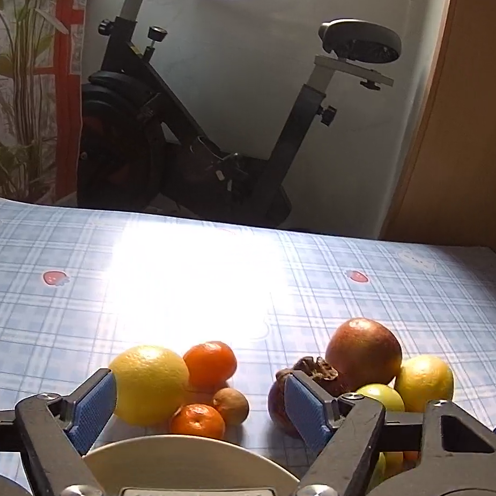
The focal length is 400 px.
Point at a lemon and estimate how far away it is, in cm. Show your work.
Pixel: (152, 377)
Edge pixels: (145, 345), (155, 424)
Span in pixels = √((155 − 145)² + (424 − 345)²) = 80 px
Real span ≈ 5.5 cm
Distance = focal length × real span ÷ span in pixels = 400 × 5.5 ÷ 80 = 27.5 cm
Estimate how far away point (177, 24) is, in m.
1.143
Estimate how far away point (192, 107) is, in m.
1.281
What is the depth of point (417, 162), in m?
0.592
